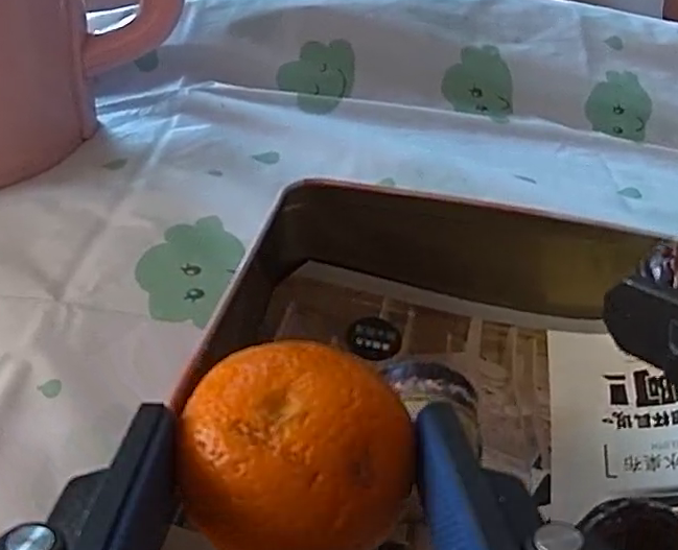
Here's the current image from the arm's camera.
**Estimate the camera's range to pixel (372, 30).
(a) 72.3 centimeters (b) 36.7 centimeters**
b

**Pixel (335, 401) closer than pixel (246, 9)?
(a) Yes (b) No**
a

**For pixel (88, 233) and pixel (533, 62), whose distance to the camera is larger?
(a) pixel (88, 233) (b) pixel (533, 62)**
b

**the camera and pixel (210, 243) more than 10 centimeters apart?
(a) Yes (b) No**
a

